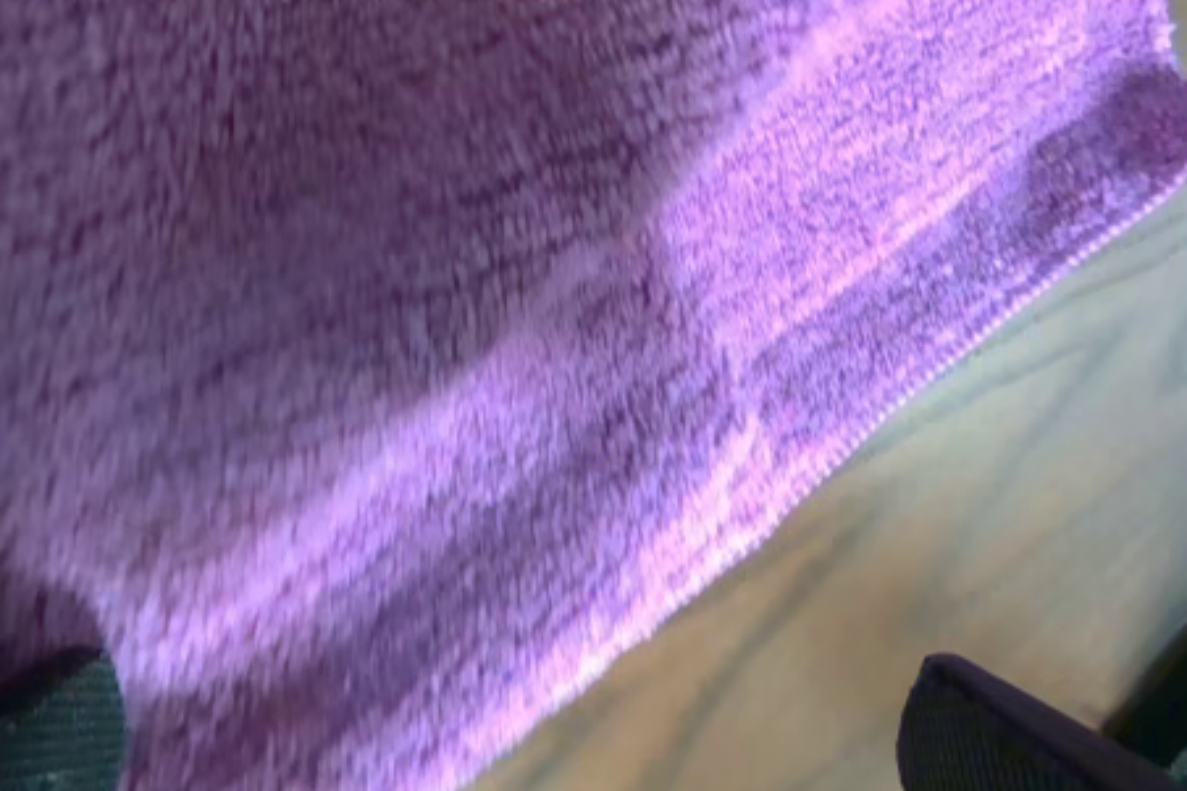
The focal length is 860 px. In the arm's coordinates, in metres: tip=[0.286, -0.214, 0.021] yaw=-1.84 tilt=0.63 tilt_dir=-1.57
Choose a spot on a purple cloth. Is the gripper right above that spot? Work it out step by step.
Purple cloth: pixel (305, 285)
Going straight down, the gripper lands at: (404, 611)
Gap right in the image ≈ -0.009 m
Gap up in the image ≈ 0.043 m
Image right, in the arm's axes = (cos(yaw), sin(yaw)) = (cos(-1.84), sin(-1.84)) = (-0.266, -0.964)
Image up, in the arm's axes = (-sin(yaw), cos(yaw)) = (0.964, -0.266)
Move = gap right · image right + gap up · image up = -0.009 · (-0.266, -0.964) + 0.043 · (0.964, -0.266) = (0.044, -0.003) m
Goal = tip + move = (0.286, -0.214) + (0.044, -0.003) = (0.330, -0.217) m
Length of the move = √(0.044² + (-0.003)²) = 0.044 m
Lined up (within 0.02 m)? 0.044 ≥ 0.02, so no
